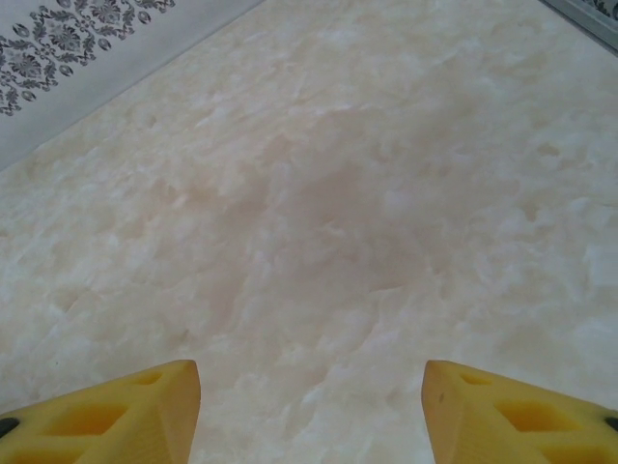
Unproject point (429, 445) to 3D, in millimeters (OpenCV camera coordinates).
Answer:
(69, 119, 215)

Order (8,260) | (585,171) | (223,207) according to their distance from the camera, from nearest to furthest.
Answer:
1. (585,171)
2. (223,207)
3. (8,260)

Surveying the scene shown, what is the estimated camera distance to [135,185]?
1.297 feet

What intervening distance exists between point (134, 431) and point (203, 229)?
11.30 inches

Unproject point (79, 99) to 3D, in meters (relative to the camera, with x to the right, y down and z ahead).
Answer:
(-0.302, -0.180, 0.494)

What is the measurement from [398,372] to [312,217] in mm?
133

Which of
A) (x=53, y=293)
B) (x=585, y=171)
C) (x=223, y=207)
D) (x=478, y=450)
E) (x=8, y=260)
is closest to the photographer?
(x=478, y=450)

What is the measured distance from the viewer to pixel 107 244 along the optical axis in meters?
0.374

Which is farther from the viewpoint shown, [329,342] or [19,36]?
[19,36]

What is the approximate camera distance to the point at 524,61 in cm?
29.5

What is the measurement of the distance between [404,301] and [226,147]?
0.745ft

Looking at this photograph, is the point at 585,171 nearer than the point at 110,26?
Yes

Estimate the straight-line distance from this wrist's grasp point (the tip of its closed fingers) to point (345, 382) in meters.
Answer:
0.164

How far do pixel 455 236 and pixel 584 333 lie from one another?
0.298 feet

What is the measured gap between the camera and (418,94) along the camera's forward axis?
0.318m

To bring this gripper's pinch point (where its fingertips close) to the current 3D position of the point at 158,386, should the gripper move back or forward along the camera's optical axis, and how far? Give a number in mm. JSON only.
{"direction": "back", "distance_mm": 18}

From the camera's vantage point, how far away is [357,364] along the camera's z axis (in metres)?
0.247

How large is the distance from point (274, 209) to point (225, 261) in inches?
2.35

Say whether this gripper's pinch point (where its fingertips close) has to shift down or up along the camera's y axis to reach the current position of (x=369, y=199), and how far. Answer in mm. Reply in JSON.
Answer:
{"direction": "up", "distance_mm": 63}

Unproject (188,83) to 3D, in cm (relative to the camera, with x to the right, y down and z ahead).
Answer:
(-13.9, -17.6, 43.6)

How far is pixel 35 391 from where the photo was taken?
0.331m

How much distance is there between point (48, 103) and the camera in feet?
1.598

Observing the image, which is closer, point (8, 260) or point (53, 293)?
point (53, 293)

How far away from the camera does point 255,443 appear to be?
0.249 m

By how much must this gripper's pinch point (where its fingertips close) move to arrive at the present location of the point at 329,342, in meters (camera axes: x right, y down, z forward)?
(0.013, 0.037, 0.166)

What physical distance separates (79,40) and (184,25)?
123 millimetres

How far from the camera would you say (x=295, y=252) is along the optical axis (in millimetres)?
297
